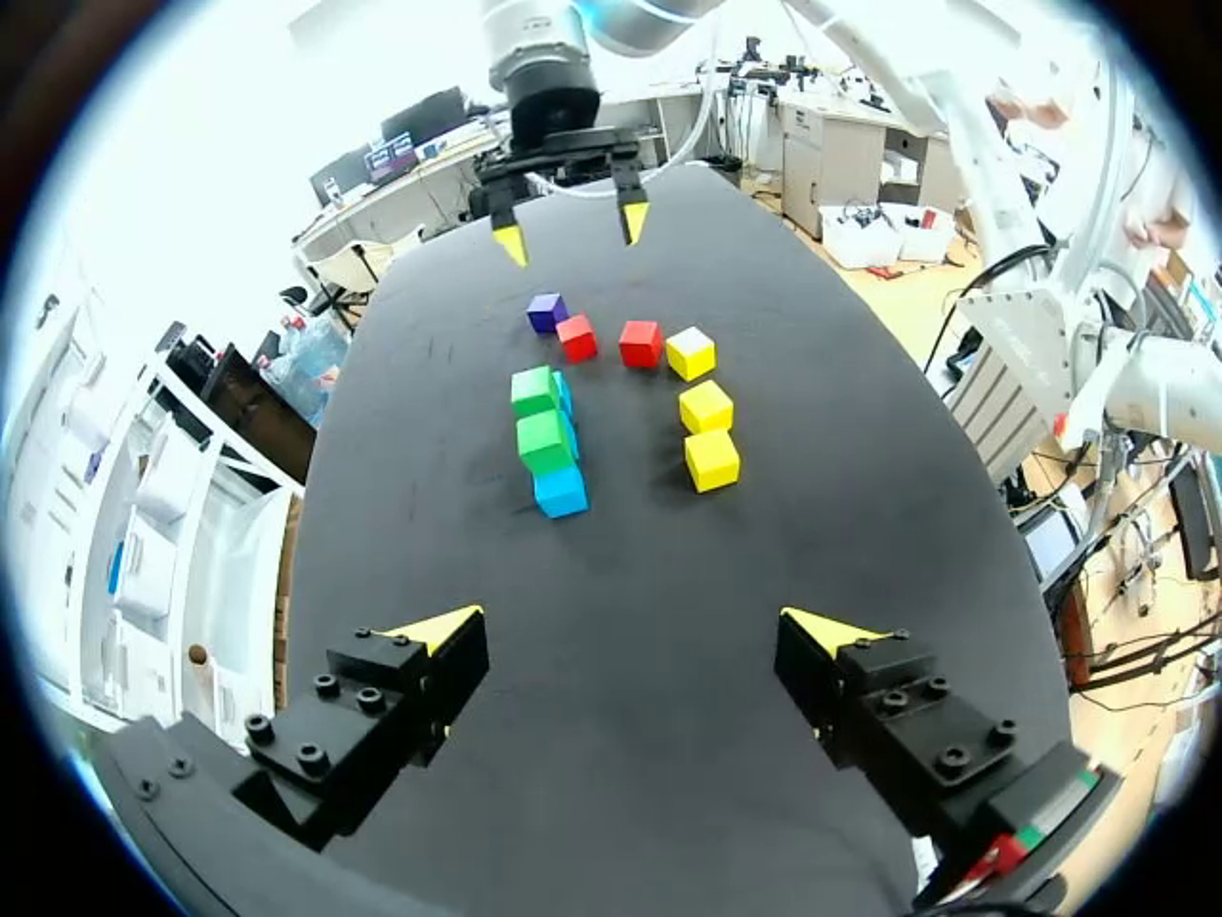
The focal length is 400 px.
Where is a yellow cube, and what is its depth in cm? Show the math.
Location: (715, 463)
Endpoints: (704, 433), (721, 486)
Span in pixels = √((721 − 704)² + (486 − 433)²) = 56 px
Physical span ≈ 3.8 cm
Distance = focal length × physical span / span in pixels = 400 × 3.8 / 56 = 27.1 cm
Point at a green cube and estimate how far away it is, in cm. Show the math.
Location: (545, 449)
Endpoints: (533, 414), (552, 471)
Span in pixels = √((552 − 533)² + (471 − 414)²) = 60 px
Physical span ≈ 4.1 cm
Distance = focal length × physical span / span in pixels = 400 × 4.1 / 60 = 27.3 cm
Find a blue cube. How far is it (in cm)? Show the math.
Location: (562, 488)
Endpoints: (537, 498), (584, 487)
Span in pixels = √((584 − 537)² + (498 − 487)²) = 48 px
Physical span ≈ 3.3 cm
Distance = focal length × physical span / span in pixels = 400 × 3.3 / 48 = 27.5 cm
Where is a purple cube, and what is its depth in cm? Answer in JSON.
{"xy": [545, 314], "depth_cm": 39.0}
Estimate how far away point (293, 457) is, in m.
1.36
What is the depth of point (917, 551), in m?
0.23
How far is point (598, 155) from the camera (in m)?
0.26
